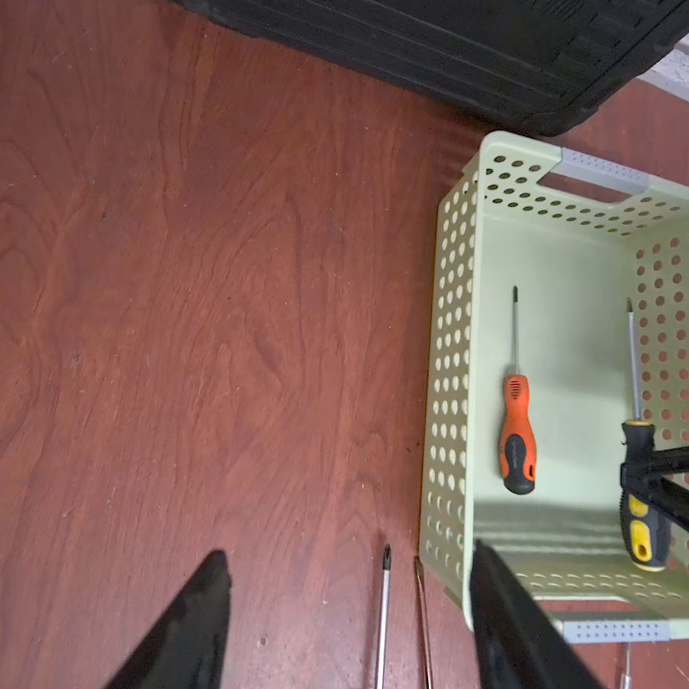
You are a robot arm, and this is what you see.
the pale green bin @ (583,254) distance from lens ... 41.0 cm
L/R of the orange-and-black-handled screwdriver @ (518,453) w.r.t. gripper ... right
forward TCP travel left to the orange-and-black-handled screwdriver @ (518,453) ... 18.6 cm
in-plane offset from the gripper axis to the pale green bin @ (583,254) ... right 21.2 cm and down 5.6 cm
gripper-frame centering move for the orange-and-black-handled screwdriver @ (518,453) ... right 12.1 cm and down 15.4 cm
